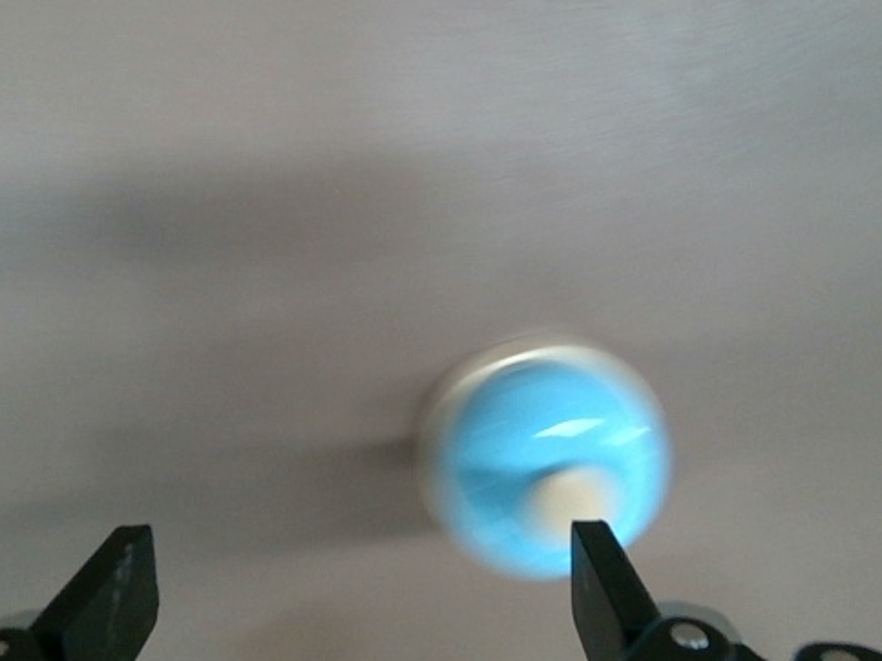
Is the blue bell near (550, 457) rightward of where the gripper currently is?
yes

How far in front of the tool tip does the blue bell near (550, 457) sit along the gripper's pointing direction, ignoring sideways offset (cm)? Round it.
about 1cm

